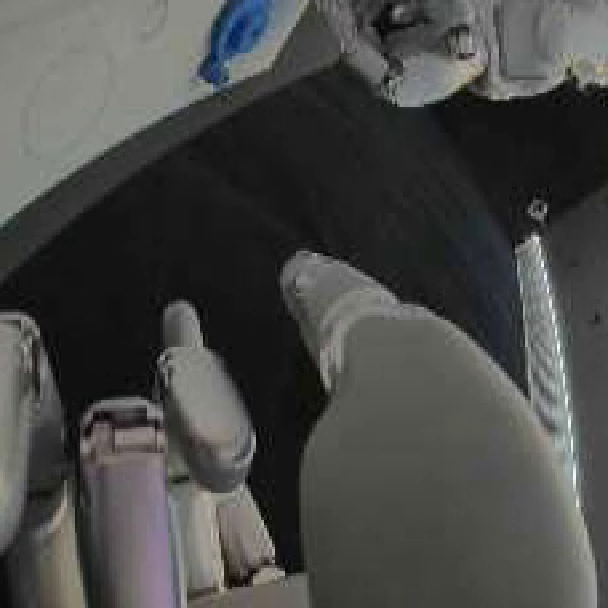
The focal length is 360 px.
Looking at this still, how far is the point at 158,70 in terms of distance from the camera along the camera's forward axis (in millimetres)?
226

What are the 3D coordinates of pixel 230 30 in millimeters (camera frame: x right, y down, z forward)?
(-55, -174, 256)

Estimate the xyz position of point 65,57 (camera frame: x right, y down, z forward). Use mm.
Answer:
(-113, -101, 140)

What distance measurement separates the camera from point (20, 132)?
0.467ft

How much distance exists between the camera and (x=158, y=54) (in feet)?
0.693

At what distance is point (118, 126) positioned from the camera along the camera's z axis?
22.8 centimetres

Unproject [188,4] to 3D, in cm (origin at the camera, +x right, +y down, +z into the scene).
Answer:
(-7.0, -15.5, 19.7)

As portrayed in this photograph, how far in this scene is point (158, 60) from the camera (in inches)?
8.52

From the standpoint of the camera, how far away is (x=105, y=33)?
154 millimetres

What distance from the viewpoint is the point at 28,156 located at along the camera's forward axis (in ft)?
0.521

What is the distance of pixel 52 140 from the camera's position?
0.560ft

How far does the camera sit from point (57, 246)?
254mm
